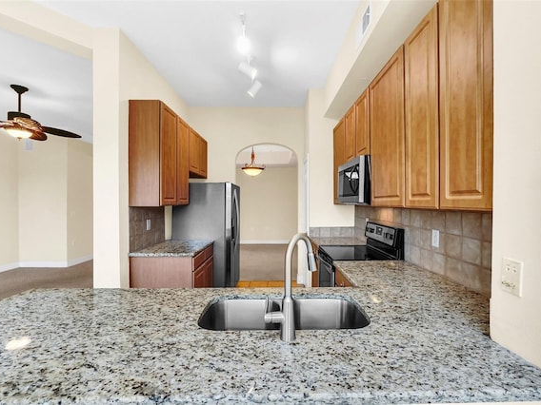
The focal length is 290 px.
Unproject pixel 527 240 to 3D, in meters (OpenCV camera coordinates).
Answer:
(0.70, 0.10, 0.76)

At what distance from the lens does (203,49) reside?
9.50 ft

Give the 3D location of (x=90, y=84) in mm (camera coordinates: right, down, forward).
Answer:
(-2287, -1504, 3770)

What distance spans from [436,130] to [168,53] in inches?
107

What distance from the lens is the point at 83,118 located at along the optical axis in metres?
5.18

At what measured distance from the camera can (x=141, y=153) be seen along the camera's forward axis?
8.65 feet

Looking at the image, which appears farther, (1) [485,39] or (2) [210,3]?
(2) [210,3]

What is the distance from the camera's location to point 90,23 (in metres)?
2.48

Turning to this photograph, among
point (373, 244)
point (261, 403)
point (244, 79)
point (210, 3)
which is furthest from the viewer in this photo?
point (244, 79)

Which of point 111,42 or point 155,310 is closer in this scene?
point 155,310

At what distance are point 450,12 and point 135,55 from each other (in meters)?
2.68

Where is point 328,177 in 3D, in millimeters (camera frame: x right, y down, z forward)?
(771, -334, 3833)

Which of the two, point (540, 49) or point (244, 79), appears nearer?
point (540, 49)

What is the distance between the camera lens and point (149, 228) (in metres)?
3.10

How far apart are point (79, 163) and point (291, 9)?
6.04m

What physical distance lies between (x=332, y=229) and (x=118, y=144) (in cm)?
261

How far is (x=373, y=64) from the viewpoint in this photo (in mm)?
2297

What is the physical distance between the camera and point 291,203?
9.49 m

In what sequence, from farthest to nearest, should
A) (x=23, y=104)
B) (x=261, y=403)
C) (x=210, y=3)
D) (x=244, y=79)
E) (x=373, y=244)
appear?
1. (x=23, y=104)
2. (x=244, y=79)
3. (x=373, y=244)
4. (x=210, y=3)
5. (x=261, y=403)

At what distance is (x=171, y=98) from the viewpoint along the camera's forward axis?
382cm

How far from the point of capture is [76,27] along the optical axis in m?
2.47

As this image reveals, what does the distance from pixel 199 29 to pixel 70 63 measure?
165 cm

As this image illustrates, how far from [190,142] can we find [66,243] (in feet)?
14.6
